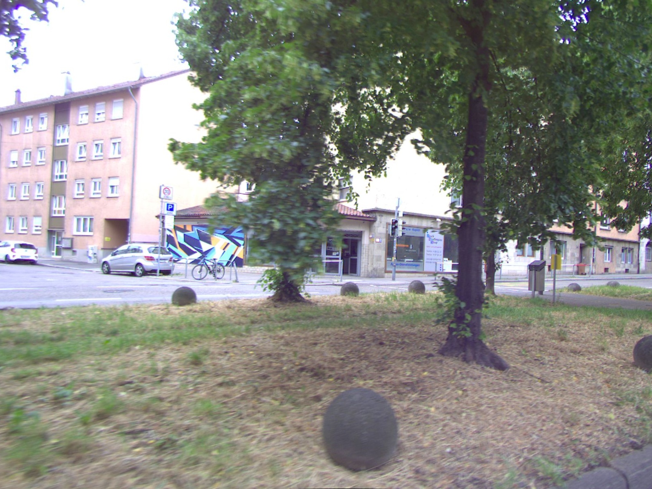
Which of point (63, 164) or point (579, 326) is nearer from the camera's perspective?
point (579, 326)

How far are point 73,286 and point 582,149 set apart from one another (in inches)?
538

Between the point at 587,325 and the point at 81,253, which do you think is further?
the point at 81,253

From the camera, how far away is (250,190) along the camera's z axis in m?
3.46

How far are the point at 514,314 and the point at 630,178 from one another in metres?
11.3

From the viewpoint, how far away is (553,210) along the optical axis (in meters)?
4.21

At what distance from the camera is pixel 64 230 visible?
32552 mm

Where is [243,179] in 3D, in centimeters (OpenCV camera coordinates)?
(-74, -56, 369)

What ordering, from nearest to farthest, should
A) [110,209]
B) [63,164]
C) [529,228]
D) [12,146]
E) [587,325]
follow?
[529,228] < [587,325] < [110,209] < [63,164] < [12,146]

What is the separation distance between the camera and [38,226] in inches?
1341

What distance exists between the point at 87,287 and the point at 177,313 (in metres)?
7.56

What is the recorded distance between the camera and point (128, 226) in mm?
29091

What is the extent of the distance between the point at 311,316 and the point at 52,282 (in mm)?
10659

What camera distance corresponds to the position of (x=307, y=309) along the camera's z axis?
23.8 feet

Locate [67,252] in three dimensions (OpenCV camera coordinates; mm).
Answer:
(-19971, 592, 32221)

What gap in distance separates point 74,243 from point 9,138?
13015 mm

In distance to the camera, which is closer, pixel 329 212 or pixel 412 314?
pixel 329 212

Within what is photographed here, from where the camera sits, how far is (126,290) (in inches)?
472

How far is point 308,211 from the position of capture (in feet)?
9.93

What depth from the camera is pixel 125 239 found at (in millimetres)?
28860

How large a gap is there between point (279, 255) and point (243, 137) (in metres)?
1.30

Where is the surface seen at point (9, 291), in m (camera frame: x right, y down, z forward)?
(-8.34, 1.21, 11.05)

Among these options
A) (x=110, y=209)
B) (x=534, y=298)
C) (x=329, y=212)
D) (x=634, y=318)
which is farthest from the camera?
(x=110, y=209)
